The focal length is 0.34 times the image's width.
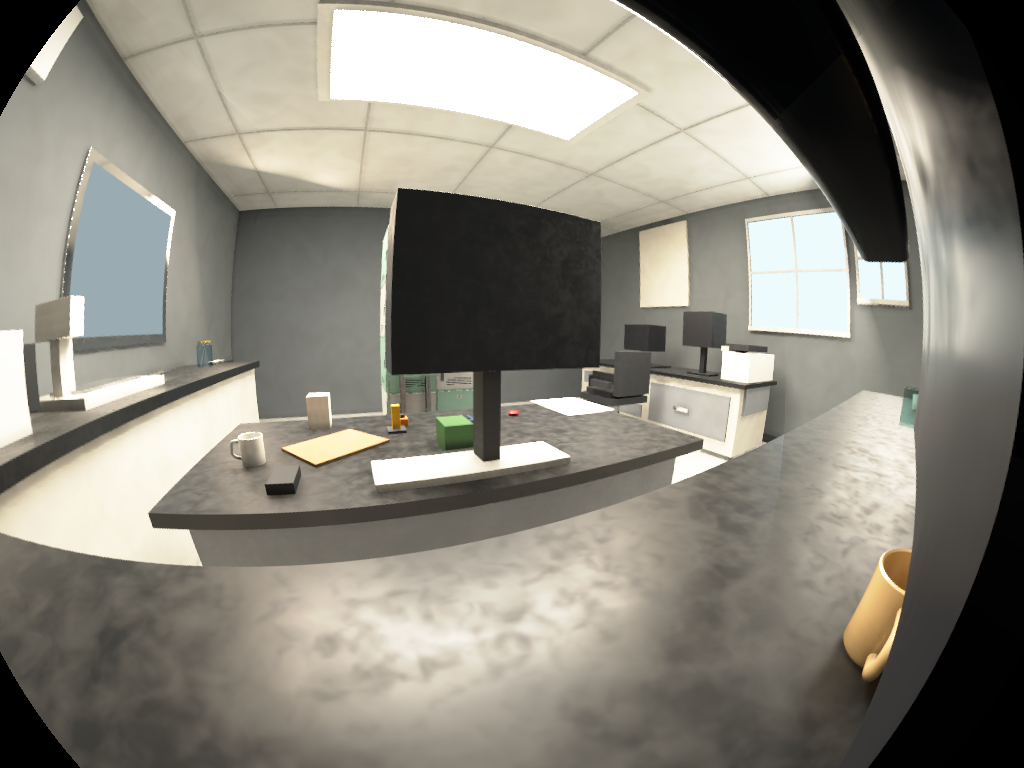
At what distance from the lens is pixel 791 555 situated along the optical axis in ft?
0.825

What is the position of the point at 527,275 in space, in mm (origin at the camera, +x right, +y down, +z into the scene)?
(38, -265, 822)

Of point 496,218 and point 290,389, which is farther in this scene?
point 290,389

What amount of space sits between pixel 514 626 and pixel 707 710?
0.152 metres

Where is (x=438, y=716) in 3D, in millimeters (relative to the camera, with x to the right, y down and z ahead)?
(-43, 192, 133)

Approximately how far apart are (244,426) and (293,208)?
13.661 ft

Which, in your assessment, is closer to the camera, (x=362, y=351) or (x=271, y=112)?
(x=271, y=112)

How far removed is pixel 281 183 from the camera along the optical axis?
2963mm

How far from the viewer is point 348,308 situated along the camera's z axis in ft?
14.281

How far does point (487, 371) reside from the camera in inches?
32.07

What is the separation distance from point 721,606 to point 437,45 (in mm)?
2525

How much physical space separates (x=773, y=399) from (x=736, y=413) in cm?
108.1

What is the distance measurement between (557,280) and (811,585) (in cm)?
81.8

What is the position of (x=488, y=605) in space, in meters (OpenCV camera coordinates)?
(-0.019, 0.177, 0.240)

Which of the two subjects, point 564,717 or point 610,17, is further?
point 610,17

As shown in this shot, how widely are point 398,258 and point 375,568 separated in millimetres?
613

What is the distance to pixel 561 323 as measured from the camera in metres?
0.882

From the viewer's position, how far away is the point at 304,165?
8.830 feet

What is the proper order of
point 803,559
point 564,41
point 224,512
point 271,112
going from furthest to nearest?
point 271,112 → point 564,41 → point 224,512 → point 803,559

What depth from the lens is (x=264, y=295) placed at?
3.791m

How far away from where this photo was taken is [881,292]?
1.915 meters

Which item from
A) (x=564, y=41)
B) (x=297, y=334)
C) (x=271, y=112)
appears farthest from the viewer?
(x=297, y=334)

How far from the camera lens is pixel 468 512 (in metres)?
0.864
